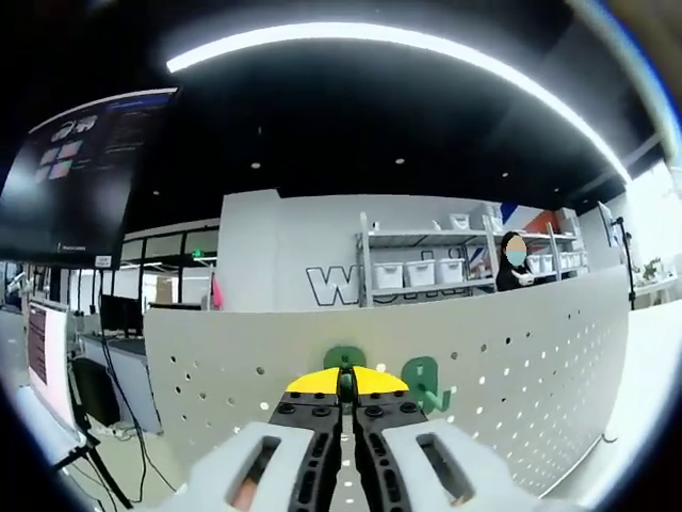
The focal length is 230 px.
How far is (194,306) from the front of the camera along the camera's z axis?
2618mm

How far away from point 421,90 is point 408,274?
1807 mm

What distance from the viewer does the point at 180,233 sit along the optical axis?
3.146 m

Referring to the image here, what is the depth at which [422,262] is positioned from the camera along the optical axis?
2135mm

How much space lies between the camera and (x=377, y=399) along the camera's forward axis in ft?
0.235

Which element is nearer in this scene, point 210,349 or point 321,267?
point 210,349

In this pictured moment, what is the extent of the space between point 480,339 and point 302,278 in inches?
100.38

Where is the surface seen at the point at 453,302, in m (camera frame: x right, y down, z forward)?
(0.074, 0.026, 0.137)

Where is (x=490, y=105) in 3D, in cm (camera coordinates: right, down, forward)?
(152.1, -162.2, 151.1)

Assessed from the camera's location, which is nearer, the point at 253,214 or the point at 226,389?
the point at 226,389

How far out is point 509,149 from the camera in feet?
6.635

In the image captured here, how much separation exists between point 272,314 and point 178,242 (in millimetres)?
4111

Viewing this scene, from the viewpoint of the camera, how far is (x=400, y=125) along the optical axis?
1.949m

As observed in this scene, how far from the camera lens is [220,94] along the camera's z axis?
4.573ft

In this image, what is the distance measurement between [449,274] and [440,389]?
2293mm

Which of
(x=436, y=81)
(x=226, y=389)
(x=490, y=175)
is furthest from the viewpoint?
(x=490, y=175)

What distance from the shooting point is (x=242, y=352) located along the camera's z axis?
12.9 cm

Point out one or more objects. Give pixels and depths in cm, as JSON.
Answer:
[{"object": "plate", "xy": [513, 363], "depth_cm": 12.7}]
